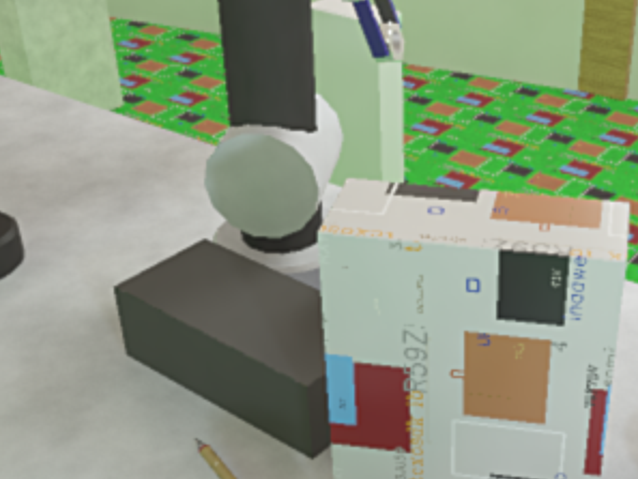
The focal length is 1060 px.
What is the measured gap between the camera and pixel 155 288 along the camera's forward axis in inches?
30.41

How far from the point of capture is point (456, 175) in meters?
2.914

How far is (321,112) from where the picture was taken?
0.854m

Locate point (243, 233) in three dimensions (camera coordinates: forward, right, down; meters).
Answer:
(0.871, -0.060, -0.005)

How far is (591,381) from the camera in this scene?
21.53 inches

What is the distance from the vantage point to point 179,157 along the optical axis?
3.602ft

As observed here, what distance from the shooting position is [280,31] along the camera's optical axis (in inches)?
30.20

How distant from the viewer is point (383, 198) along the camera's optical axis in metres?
0.573

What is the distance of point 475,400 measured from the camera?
1.882 feet

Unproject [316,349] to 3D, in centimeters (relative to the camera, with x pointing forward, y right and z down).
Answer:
(69.8, -0.1, 7.2)

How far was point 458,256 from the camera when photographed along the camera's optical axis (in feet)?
1.740
